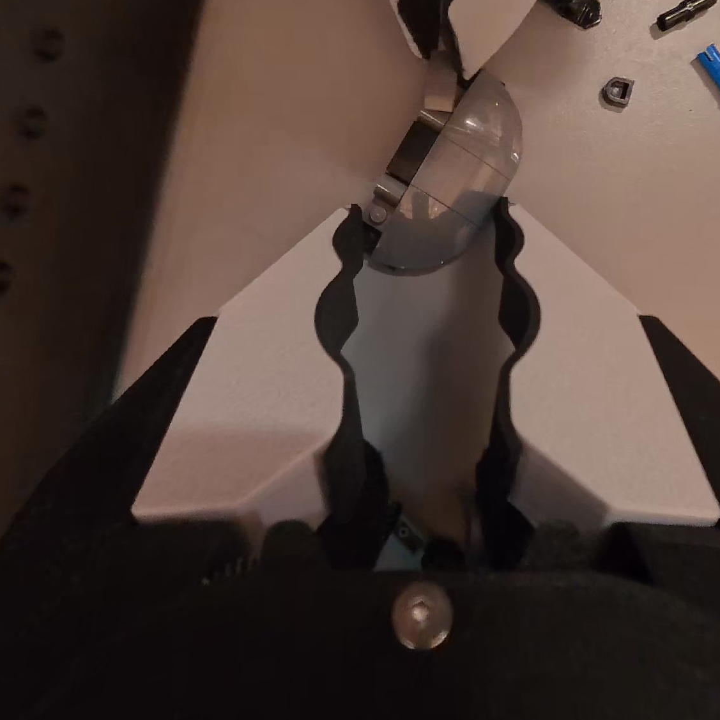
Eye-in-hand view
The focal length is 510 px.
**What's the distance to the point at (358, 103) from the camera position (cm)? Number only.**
14.7

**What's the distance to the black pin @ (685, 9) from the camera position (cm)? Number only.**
11.8

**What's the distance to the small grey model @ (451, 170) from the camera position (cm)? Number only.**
13.4

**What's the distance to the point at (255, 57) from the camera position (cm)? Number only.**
15.0

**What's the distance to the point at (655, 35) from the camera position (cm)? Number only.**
12.5

